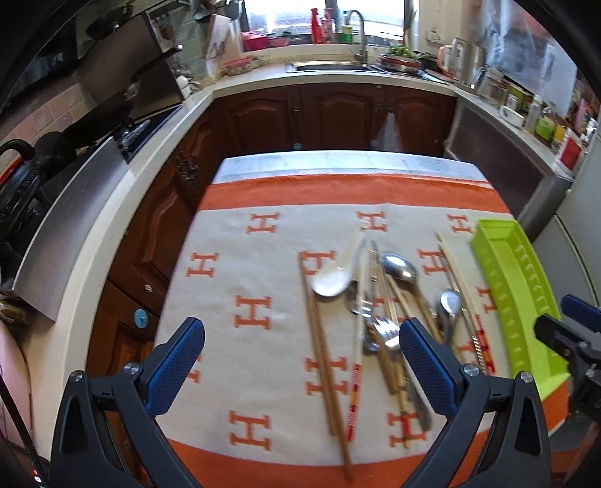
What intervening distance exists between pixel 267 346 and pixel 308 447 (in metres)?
0.129

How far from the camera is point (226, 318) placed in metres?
0.275

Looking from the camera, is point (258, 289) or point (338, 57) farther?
point (338, 57)

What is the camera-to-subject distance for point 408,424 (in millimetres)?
180

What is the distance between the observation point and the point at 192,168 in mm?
605

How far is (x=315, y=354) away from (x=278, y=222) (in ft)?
0.690

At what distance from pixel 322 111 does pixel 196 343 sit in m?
0.977

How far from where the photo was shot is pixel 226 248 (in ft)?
1.115

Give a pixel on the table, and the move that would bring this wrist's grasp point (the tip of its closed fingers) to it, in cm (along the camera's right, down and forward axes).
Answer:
(233, 240), offset (-10.3, -5.7, 21.8)

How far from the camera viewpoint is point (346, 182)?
1.349 feet

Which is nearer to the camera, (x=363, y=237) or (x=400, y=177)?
(x=363, y=237)

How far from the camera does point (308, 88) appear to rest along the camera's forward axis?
737mm

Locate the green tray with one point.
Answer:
(515, 300)

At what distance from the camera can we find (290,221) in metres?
0.362

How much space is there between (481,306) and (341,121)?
2.941 feet

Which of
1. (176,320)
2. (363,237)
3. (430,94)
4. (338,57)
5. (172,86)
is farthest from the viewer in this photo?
(338,57)

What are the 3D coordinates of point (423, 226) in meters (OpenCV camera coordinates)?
(0.202, -0.046, 0.338)

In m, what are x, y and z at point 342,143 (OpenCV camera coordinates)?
(0.196, -0.507, 0.955)

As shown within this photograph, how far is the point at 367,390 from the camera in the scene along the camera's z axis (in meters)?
0.212
